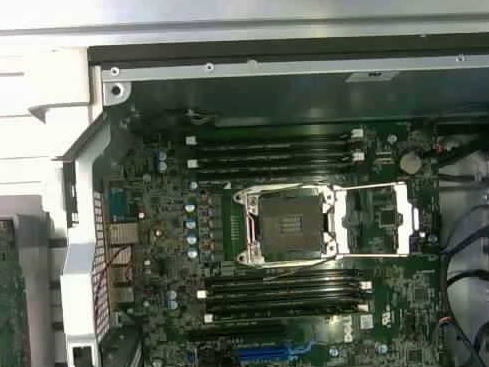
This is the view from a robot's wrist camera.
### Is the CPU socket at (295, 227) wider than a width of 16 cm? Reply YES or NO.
NO.

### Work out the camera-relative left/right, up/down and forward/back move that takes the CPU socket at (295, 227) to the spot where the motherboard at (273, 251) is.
Left by 2.0 cm; down by 2.2 cm; forward by 0.0 cm.

